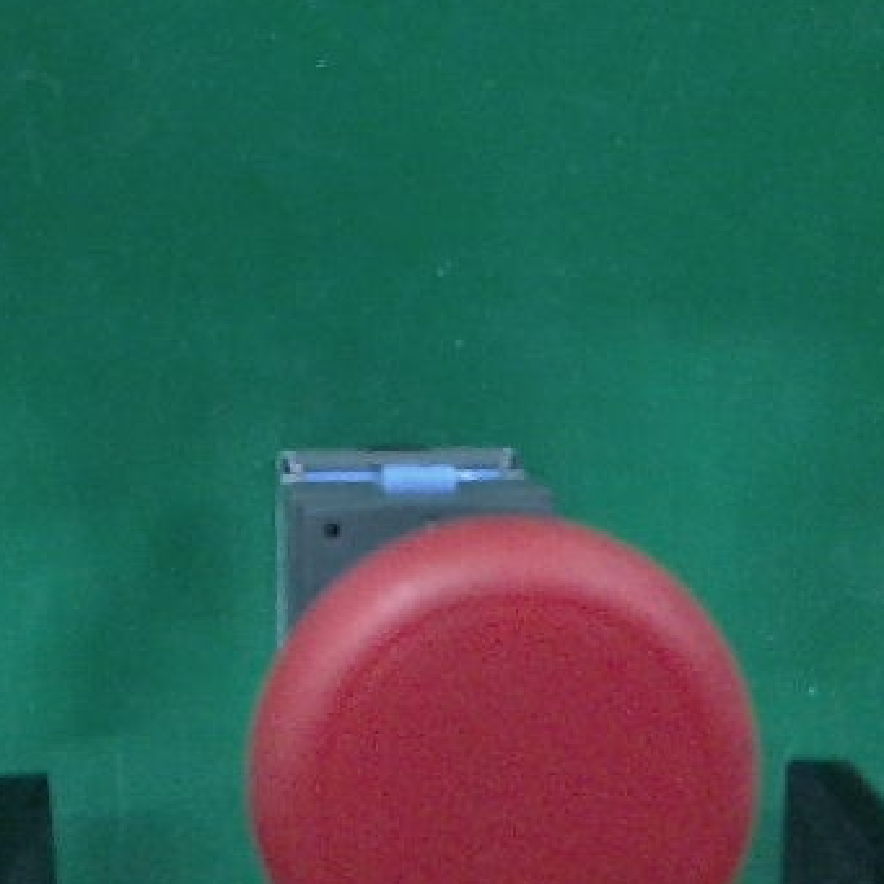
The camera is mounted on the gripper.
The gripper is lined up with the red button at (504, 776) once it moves 0.5 centimeters to the right and 2.4 centimeters up.
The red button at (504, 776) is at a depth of 11.3 centimeters.
